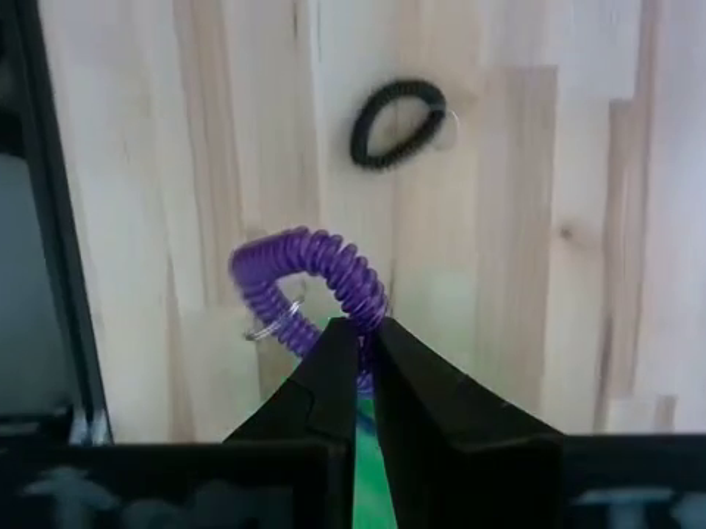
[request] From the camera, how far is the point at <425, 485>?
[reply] 69 millimetres
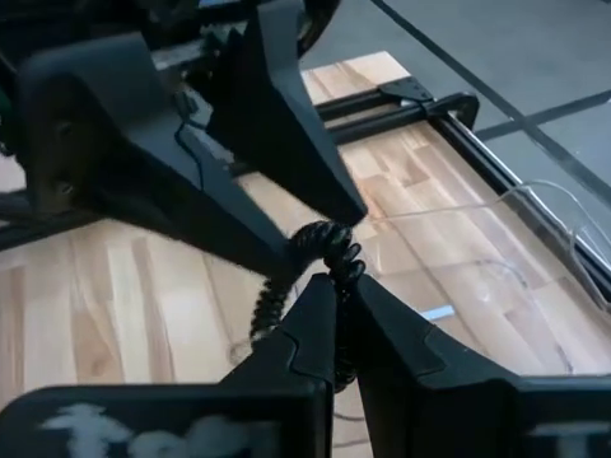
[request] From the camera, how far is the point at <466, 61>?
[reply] 2238 millimetres
